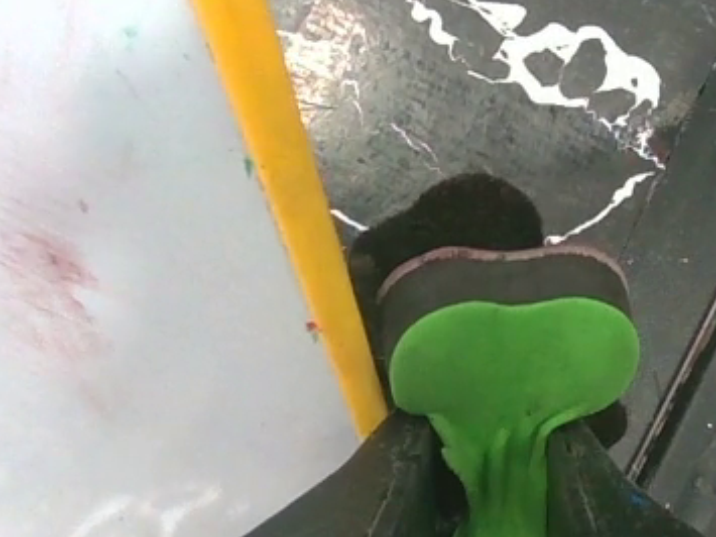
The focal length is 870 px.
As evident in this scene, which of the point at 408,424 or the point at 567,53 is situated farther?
the point at 567,53

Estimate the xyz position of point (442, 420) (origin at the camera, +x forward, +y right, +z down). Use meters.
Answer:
(0.122, 0.012, 0.022)

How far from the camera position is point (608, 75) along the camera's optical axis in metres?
0.227

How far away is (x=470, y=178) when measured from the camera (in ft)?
0.739

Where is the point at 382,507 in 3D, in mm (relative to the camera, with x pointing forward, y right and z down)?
(97, 3, 27)

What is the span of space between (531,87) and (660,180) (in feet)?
0.139

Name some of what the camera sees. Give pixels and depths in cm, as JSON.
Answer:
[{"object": "eraser", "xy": [509, 356], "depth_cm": 11.8}]

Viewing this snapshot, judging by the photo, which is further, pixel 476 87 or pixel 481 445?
pixel 476 87

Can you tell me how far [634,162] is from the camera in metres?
0.226

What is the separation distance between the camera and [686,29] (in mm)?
228

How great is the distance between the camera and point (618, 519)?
89mm

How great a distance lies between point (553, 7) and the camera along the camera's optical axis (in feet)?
0.749

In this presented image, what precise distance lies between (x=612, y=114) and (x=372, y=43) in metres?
0.065

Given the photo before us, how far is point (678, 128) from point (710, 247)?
0.033 meters

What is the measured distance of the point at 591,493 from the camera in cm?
9.7

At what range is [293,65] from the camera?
0.748 feet

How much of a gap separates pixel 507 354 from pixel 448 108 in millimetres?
121

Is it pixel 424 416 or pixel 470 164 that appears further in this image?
pixel 470 164
